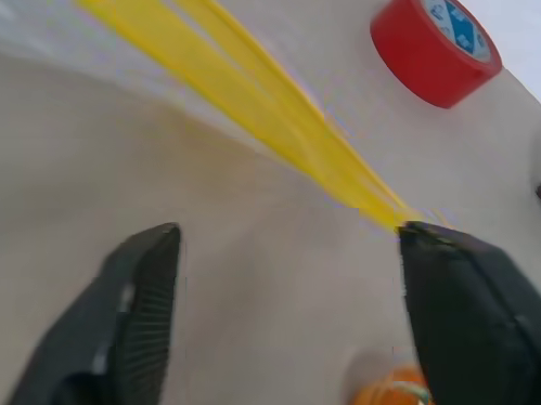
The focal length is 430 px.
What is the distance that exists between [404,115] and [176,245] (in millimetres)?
269

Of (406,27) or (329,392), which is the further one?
(406,27)

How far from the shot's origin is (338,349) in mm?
182

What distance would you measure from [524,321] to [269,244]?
0.13m

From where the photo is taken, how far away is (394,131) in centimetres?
30.3

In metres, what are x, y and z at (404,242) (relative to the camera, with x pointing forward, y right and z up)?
(0.101, 0.031, -0.009)

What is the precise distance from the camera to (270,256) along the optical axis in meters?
0.18

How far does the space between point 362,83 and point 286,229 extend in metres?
0.17

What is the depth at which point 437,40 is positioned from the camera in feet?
1.06

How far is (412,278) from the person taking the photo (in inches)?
3.76

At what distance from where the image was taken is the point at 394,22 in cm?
35.0

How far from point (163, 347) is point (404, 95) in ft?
1.03

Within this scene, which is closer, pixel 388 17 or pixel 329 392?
pixel 329 392

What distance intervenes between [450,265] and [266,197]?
128mm

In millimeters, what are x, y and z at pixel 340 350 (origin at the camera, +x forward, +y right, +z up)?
(183, 30, -62)

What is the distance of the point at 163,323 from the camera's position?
0.08 meters

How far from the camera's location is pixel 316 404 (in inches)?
6.51

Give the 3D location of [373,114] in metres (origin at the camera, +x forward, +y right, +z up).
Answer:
(0.300, 0.072, 0.062)

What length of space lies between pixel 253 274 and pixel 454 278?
108mm

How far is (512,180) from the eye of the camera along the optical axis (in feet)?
1.22
